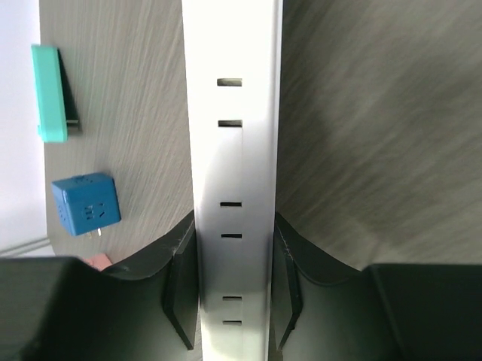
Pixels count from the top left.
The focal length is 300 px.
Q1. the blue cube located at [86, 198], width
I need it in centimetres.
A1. 7.4

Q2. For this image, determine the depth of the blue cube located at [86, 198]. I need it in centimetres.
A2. 34.9

